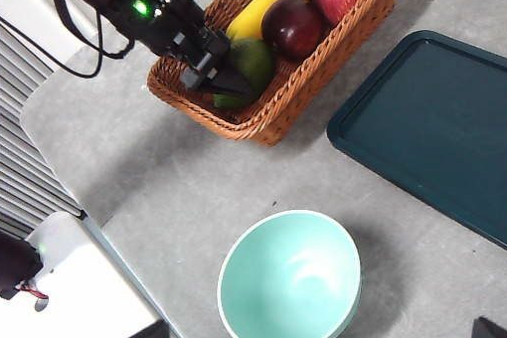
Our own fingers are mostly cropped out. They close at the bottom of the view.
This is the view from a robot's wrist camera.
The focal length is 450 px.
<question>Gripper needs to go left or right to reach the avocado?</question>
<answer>Left</answer>
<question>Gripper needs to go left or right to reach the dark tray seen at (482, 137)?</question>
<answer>Right</answer>
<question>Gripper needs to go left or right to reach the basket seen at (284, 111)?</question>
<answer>Left</answer>
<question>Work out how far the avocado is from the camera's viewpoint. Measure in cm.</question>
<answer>46.3 cm</answer>
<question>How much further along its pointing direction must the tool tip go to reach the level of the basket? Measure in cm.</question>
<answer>35.5 cm</answer>
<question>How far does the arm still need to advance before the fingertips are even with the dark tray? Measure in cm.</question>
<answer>30.1 cm</answer>
